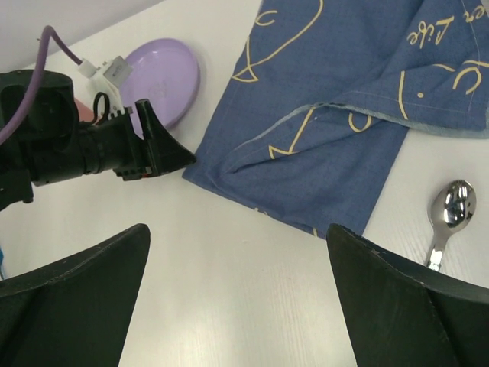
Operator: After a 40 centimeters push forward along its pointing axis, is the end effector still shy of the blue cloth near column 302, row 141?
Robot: No.
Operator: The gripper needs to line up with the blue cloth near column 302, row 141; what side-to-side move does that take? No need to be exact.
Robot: It's 9 centimeters right.
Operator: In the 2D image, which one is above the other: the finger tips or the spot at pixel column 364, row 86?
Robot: The spot at pixel column 364, row 86 appears above the finger tips in the 2D image.
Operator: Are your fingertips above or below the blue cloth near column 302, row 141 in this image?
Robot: The fingertips appear below the blue cloth near column 302, row 141 in the image.
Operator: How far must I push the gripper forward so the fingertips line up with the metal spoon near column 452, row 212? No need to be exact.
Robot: Something like 11 centimeters.
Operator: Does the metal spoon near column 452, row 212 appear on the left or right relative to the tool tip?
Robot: Right, judging by the image.
